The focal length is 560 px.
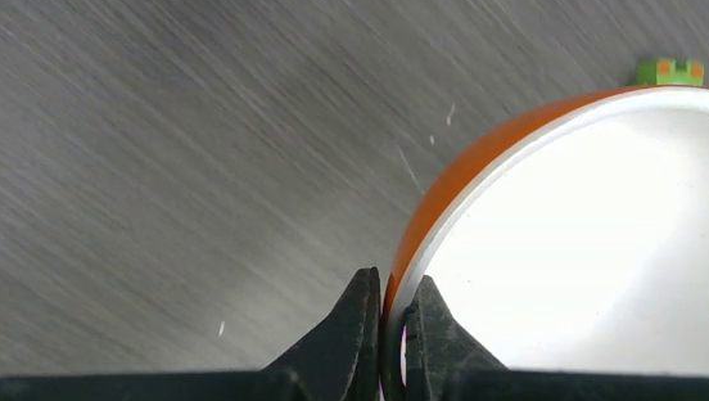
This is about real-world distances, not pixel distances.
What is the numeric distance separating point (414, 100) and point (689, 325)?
7.22 inches

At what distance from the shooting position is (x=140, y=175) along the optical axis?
10.72 inches

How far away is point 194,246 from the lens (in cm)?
28.0

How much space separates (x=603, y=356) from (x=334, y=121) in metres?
0.177

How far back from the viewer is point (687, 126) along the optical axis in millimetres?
127

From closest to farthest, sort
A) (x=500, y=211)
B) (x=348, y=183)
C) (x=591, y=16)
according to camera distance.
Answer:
(x=500, y=211), (x=348, y=183), (x=591, y=16)

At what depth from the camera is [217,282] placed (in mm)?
284

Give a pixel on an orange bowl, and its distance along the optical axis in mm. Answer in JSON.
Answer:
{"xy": [613, 246], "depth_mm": 166}

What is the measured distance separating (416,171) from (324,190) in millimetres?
52

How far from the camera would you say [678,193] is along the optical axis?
0.148 meters

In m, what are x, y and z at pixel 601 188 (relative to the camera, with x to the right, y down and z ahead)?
(0.071, -0.004, 0.153)

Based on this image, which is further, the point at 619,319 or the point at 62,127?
the point at 62,127

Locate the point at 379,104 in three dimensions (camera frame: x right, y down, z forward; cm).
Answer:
(1.4, -5.1, 29.7)

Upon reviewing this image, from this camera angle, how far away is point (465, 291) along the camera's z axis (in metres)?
0.164

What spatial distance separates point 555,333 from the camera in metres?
0.172

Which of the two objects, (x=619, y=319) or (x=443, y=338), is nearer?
(x=443, y=338)

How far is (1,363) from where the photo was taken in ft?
0.868

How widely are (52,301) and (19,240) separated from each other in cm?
3.1
